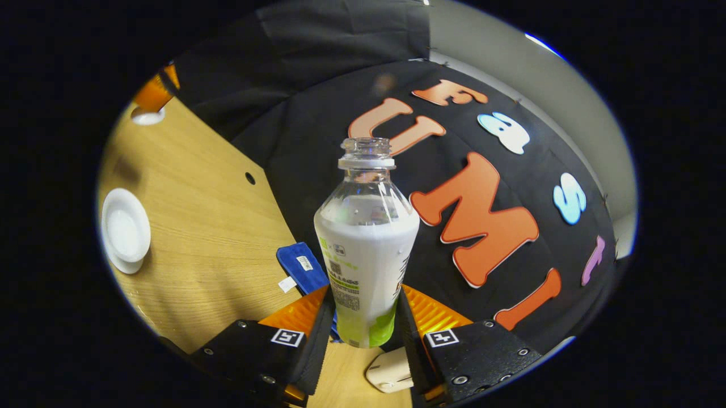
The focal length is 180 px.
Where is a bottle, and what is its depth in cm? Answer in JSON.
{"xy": [366, 216], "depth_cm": 8.1}
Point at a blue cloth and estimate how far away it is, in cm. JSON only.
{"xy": [311, 279], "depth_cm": 41.5}
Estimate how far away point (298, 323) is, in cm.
7.9
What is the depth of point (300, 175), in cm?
57.4
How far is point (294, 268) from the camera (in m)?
0.401
